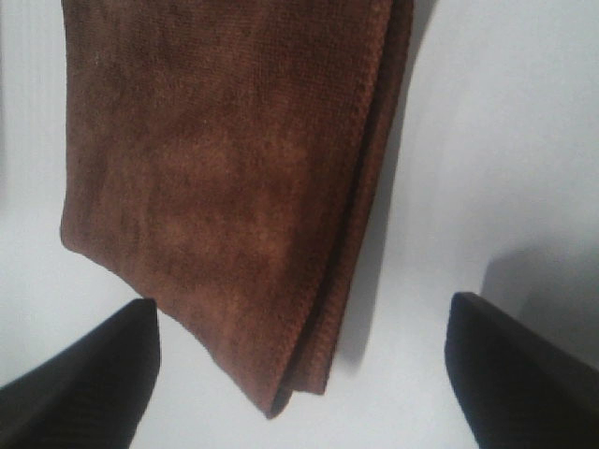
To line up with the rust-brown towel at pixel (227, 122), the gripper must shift left.
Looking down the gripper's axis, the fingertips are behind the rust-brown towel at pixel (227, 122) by 55 millimetres.
